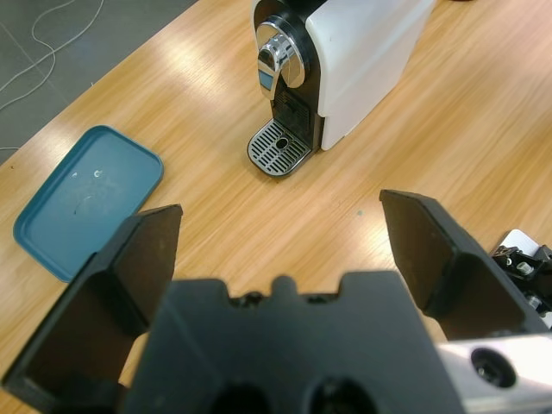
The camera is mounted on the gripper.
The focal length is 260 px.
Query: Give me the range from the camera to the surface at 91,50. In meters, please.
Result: 1.493 m
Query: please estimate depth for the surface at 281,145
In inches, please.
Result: 15.5 in
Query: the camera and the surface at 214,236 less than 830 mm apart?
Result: Yes
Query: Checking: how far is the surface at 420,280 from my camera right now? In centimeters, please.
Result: 8.8 cm
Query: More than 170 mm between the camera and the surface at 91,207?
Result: Yes
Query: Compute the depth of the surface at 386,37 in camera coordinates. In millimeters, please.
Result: 278 mm
